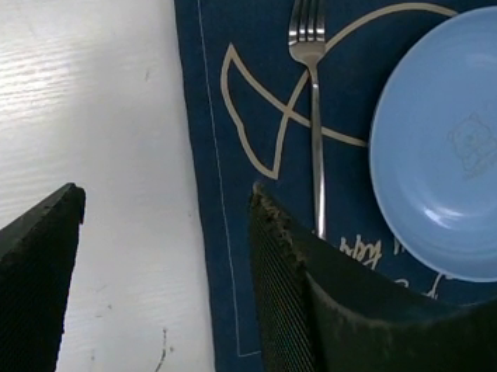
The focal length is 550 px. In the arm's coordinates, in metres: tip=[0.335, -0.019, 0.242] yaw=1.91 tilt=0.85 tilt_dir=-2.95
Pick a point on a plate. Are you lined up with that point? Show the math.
Plate: at (496, 132)
Spot straight below the gripper: (121, 141)
Error right in the image ≈ 0.283 m
Error up in the image ≈ 0.006 m
Image right, in the arm's axes = (cos(yaw), sin(yaw)) = (cos(1.91), sin(1.91)) = (-0.333, 0.943)
Image up, in the arm's axes = (-sin(yaw), cos(yaw)) = (-0.943, -0.333)
Move = error right × image right + error up × image up = 0.283 × (-0.333, 0.943) + 0.006 × (-0.943, -0.333) = (-0.100, 0.265) m
Goal = tip + move = (0.335, -0.019) + (-0.100, 0.265) = (0.235, 0.246) m
Length of the move = √((-0.100)² + 0.265²) = 0.283 m
Lined up (within 0.02 m)? 0.283 ≥ 0.02, so no
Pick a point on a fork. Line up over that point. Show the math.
Fork: at (309, 24)
Spot straight below the gripper: (121, 141)
Error right in the image ≈ 0.130 m
Error up in the image ≈ 0.082 m
Image right, in the arm's axes = (cos(yaw), sin(yaw)) = (cos(1.91), sin(1.91)) = (-0.333, 0.943)
Image up, in the arm's axes = (-sin(yaw), cos(yaw)) = (-0.943, -0.333)
Move = error right × image right + error up × image up = 0.130 × (-0.333, 0.943) + 0.082 × (-0.943, -0.333) = (-0.121, 0.095) m
Goal = tip + move = (0.335, -0.019) + (-0.121, 0.095) = (0.214, 0.076) m
Length of the move = √((-0.121)² + 0.095²) = 0.154 m
Already lined up (within 0.02 m)? 0.154 ≥ 0.02, so no
